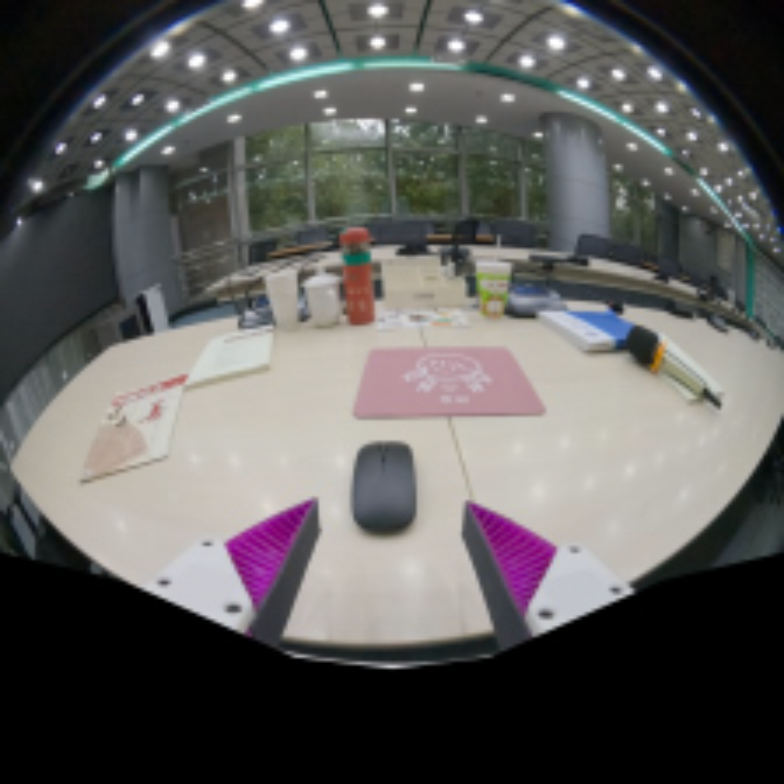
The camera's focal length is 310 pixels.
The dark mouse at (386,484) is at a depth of 26.1 cm.
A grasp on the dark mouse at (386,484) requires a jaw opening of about 5.3 cm.
